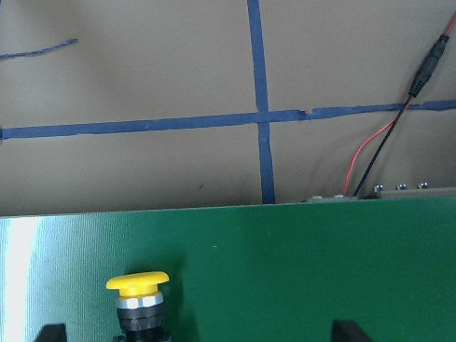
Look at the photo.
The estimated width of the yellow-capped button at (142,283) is 0.014 m.
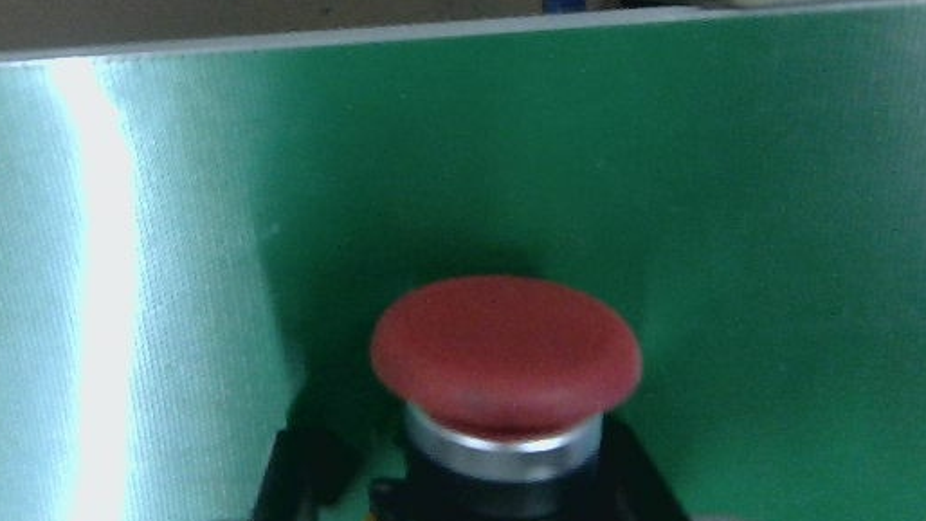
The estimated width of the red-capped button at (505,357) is 0.039 m.
